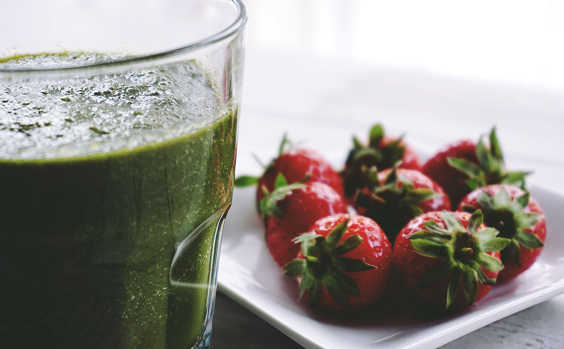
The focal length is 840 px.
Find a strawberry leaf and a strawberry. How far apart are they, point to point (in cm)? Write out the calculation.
Strawberry leaf: pixel (352, 264), depth ≈ 26.8 cm
Strawberry: pixel (448, 258), depth ≈ 26.7 cm
Gap in the image plane ≈ 3.0 cm
Depth gap = 26.8 - 26.7 = 0.1 cm
Distance = √(gap in the image plane² + depth gap²) = √(3.0² + 0.1²) = 3.0 cm
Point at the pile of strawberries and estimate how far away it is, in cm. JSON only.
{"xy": [397, 221], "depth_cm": 31.0}
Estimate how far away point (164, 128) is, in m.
0.227
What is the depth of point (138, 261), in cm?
23.9
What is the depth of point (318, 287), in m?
0.273
